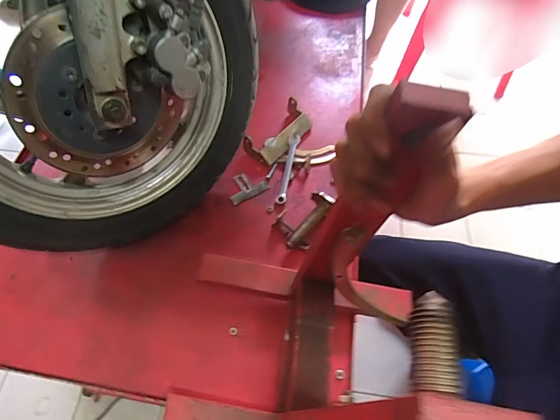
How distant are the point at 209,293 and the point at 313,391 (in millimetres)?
216

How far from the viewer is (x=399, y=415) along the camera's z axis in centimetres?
14.4

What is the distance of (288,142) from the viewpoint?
678mm

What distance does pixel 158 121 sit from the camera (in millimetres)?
456

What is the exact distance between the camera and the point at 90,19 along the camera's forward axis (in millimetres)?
316

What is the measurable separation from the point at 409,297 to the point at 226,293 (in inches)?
9.80

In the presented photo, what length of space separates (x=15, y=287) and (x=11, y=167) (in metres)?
0.21

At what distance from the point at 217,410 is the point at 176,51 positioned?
39.0cm

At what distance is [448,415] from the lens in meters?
0.13

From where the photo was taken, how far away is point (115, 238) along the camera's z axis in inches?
20.25

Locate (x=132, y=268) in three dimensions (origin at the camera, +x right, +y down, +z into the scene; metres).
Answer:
(-0.223, 0.089, 0.553)

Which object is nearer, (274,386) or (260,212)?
(274,386)

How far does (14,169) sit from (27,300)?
8.30 inches

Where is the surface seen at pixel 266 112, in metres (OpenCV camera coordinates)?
(-0.028, -0.192, 0.744)

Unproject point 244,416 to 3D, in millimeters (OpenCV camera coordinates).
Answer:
(-41, 231, 419)

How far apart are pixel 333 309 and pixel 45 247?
38.7 cm

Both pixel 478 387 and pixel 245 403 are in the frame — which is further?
pixel 478 387

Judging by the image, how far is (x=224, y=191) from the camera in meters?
0.63

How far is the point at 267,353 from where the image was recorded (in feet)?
1.63

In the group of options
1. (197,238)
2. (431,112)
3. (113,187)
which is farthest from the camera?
(197,238)

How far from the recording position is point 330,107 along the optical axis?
761 millimetres

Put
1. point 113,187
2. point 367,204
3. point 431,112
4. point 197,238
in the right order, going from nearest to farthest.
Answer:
1. point 431,112
2. point 367,204
3. point 113,187
4. point 197,238

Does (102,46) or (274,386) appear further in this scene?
(274,386)
